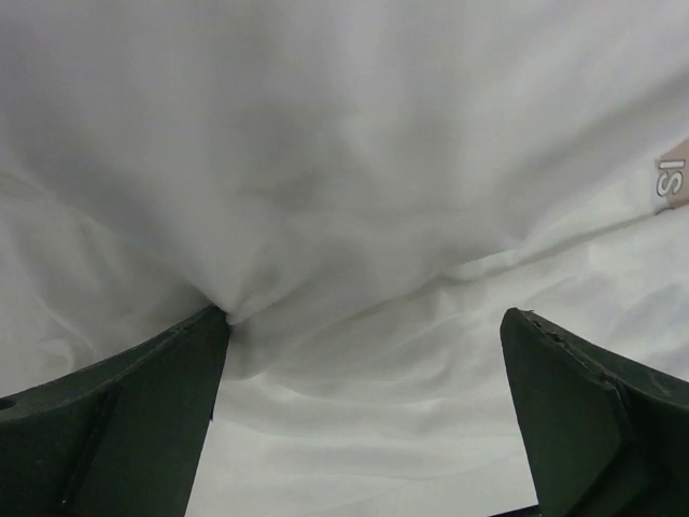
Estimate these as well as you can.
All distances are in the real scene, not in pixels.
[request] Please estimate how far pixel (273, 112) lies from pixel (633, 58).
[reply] 0.119 metres
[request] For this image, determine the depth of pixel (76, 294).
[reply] 0.137 metres
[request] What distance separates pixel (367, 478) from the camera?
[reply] 0.193 metres
